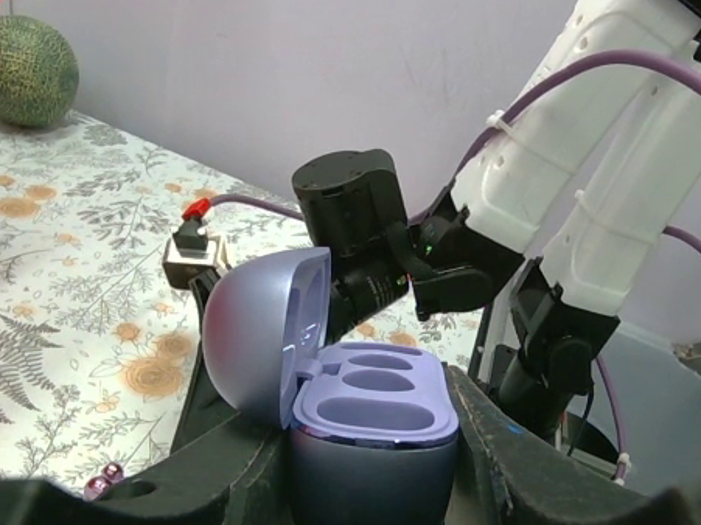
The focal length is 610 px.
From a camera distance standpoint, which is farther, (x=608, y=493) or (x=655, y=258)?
(x=655, y=258)

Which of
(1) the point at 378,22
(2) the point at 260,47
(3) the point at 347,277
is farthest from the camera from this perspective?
(2) the point at 260,47

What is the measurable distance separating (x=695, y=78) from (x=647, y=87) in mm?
43

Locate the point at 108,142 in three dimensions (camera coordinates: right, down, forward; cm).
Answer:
(-30.5, -15.1, 79.5)

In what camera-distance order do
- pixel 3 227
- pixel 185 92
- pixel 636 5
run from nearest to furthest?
pixel 636 5 < pixel 3 227 < pixel 185 92

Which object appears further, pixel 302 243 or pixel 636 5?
pixel 302 243

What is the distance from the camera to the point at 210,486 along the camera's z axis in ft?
0.248

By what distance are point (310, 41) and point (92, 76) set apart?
1.053 feet

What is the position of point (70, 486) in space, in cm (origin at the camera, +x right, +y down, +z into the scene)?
(-17.3, 13.9, 37.5)

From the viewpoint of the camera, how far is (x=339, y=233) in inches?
16.14

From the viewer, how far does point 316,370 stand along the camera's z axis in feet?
0.375

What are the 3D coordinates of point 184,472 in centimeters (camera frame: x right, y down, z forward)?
(-2.2, 2.8, 8.1)

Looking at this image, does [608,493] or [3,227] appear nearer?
[608,493]

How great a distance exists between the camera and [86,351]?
477mm

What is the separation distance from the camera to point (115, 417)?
432mm

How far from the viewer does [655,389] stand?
66.5cm

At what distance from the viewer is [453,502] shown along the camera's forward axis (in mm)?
110

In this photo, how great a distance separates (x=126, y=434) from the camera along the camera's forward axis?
1.385 ft

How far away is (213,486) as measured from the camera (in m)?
0.076

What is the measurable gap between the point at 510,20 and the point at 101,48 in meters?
0.532

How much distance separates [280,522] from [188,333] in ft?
1.486

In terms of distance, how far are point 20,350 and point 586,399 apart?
1.652 feet

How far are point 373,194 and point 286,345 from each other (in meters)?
0.315
